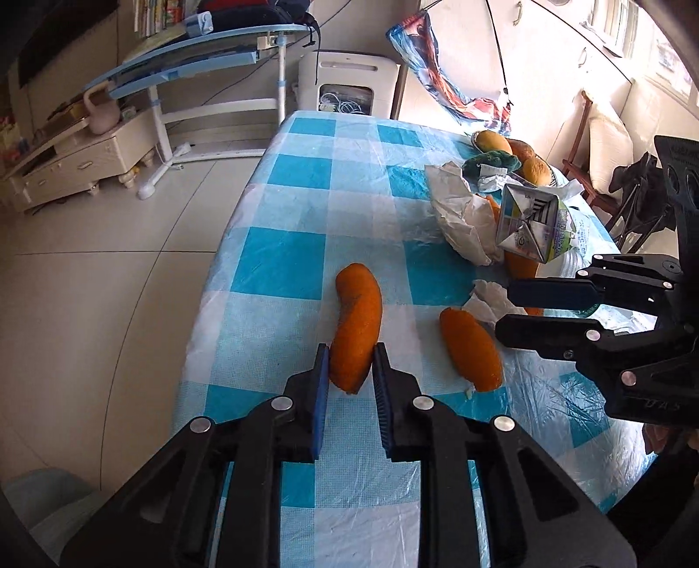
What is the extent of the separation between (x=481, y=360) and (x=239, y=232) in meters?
0.178

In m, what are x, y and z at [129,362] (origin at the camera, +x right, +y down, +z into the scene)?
(-0.566, 0.203, 0.504)

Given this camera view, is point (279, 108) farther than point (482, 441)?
Yes

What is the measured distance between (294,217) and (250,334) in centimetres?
9.9

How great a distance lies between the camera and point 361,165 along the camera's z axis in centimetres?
25.7

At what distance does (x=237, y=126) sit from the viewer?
1103 mm

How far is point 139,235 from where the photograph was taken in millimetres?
750

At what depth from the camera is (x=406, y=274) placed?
17.8 cm

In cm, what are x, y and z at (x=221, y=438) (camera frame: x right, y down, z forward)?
(-3.9, 4.8, 6.7)

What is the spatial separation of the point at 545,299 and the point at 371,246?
12.2cm

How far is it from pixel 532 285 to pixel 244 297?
16.7cm

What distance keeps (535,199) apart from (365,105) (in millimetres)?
981

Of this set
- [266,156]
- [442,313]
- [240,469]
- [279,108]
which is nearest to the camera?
[240,469]

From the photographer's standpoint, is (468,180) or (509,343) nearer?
(509,343)

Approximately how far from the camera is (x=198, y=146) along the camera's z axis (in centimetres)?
111.0

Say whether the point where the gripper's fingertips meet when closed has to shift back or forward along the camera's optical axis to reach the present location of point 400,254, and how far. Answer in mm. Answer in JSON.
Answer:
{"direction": "forward", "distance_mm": 58}

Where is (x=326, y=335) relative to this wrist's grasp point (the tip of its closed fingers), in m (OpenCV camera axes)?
(-0.011, -0.006, 0.015)

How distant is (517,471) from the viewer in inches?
1.82

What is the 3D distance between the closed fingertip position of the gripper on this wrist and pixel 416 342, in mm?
43

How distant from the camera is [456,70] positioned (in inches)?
27.64

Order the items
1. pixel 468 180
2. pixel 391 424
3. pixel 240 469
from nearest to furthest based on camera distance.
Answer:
pixel 240 469 < pixel 391 424 < pixel 468 180

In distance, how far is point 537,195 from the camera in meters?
0.136

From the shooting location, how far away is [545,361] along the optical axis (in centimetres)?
14.7

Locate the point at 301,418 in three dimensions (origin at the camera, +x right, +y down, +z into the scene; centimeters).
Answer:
(-1.5, 4.3, 7.7)

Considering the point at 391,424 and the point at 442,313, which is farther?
the point at 442,313

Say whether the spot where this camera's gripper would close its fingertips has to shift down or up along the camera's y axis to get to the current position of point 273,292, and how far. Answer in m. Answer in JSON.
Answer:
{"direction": "up", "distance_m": 0.029}

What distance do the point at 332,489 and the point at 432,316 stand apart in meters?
0.114
